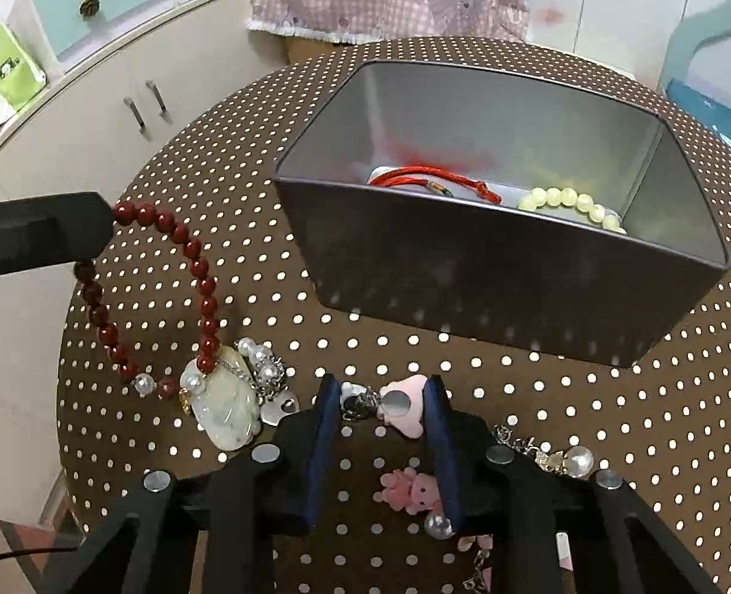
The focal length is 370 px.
Query: What is the distance between the camera and pixel (560, 195)? Use m. A rough figure will do.
Result: 0.16m
Query: How much distance separates the camera from pixel (565, 395)? Use m. A rough figure will do.
Result: 0.12m
Query: How far from the camera would you say the pink bear charm near (403, 493) is? Use m. A rough figure will do.
Result: 0.10m
